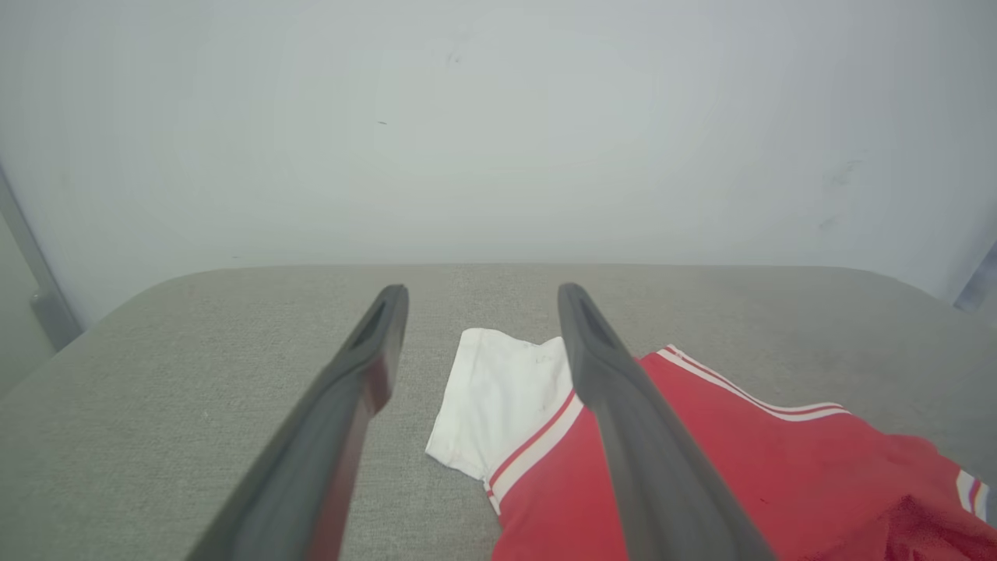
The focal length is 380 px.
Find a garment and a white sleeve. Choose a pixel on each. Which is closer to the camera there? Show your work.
Garment: pixel (822, 464), depth ≈ 23.4 cm
White sleeve: pixel (507, 392), depth ≈ 29.4 cm
Compare the depths: 23.4 < 29.4
Answer: garment
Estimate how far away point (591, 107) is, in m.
0.601
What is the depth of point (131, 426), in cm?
26.1
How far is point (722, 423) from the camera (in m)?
0.266
